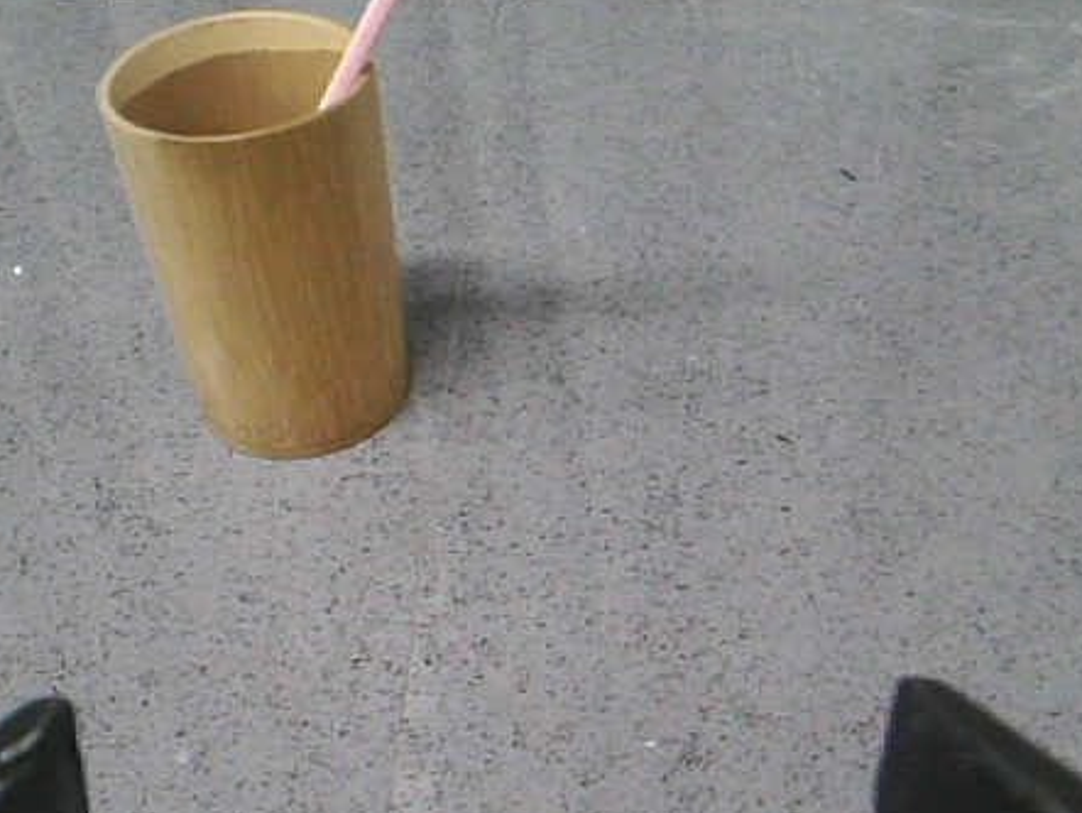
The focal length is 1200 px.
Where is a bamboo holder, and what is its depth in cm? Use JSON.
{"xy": [255, 184], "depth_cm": 34.5}
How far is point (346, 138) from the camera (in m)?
0.352
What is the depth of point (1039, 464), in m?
0.411
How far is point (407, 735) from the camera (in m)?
0.348
